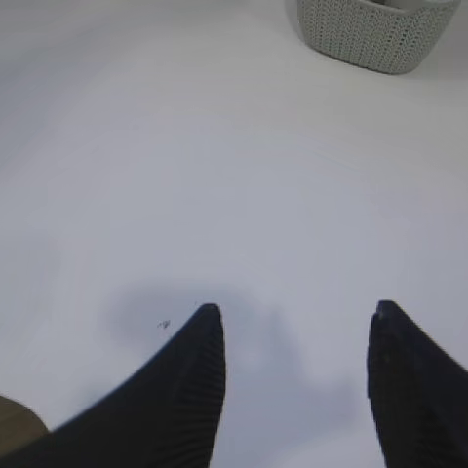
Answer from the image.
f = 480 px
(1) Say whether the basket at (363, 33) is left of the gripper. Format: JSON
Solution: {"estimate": false}
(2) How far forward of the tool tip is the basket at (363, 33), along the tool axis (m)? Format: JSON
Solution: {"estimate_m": 0.358}
